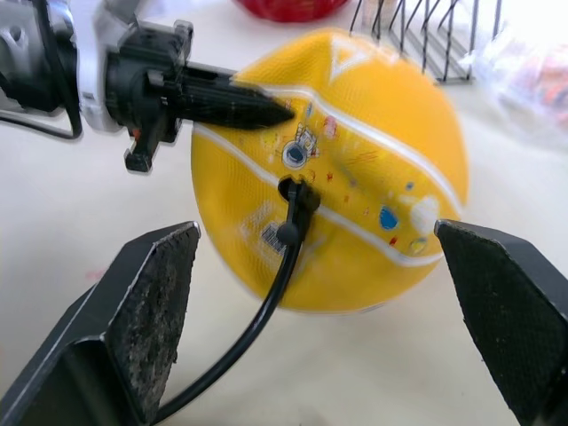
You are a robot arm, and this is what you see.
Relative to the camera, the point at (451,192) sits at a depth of 17.5 cm.
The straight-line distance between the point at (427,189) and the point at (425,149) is 2.0 cm.
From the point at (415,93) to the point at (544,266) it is 13.6 cm.
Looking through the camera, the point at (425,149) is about 17.2 cm away.
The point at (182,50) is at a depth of 19.1 cm.
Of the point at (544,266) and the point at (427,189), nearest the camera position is the point at (544,266).
